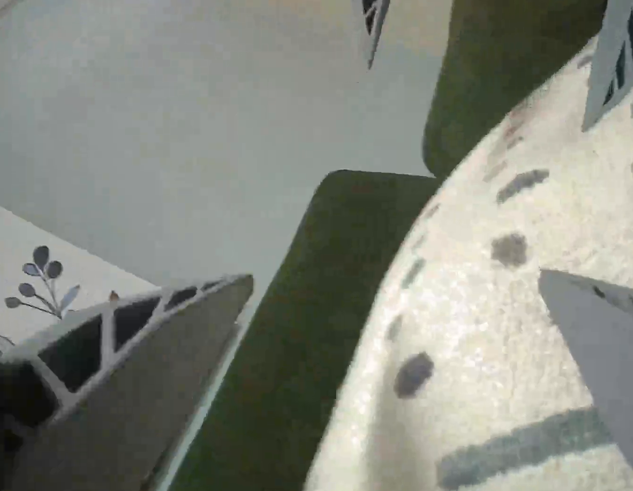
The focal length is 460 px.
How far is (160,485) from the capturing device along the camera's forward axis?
36.59 inches

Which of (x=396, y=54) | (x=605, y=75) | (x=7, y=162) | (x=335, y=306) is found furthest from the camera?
(x=396, y=54)

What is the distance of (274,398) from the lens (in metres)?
0.67

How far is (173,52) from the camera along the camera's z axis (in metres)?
1.54

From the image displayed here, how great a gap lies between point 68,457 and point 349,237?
0.73 meters

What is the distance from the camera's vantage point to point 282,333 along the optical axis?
0.73 meters

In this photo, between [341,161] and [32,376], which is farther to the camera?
[341,161]

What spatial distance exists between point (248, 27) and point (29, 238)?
104.1cm

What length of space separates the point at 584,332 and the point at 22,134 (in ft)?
5.08

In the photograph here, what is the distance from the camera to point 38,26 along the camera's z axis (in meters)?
1.55

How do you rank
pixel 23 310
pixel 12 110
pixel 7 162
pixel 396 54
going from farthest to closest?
pixel 396 54 > pixel 12 110 > pixel 7 162 > pixel 23 310

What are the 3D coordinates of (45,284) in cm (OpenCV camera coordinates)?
(-62.1, 9.8, 108.6)

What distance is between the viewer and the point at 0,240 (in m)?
1.12

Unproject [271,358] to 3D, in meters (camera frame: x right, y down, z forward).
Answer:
(-0.066, 0.166, 0.706)

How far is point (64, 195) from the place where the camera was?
1217 millimetres

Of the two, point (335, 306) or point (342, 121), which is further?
point (342, 121)

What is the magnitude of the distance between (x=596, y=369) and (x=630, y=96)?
0.338ft

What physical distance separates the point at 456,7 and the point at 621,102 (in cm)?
49.6

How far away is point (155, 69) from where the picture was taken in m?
1.49

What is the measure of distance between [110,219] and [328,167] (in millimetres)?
600

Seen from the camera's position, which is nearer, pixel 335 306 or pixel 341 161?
pixel 335 306

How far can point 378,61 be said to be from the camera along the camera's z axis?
5.334 feet

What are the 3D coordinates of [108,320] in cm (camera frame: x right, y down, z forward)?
(-3.7, 1.4, 8.6)
